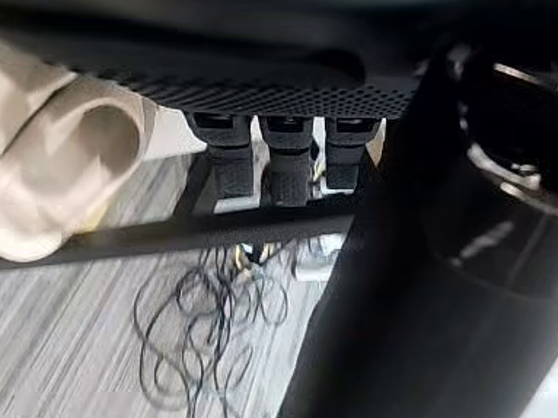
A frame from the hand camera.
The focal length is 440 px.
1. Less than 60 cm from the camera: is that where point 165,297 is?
no
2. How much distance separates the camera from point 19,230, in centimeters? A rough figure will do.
42
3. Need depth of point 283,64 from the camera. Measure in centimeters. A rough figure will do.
6
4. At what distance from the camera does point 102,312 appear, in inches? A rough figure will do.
32
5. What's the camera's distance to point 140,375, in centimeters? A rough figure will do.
85
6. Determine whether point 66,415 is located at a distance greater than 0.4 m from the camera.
yes
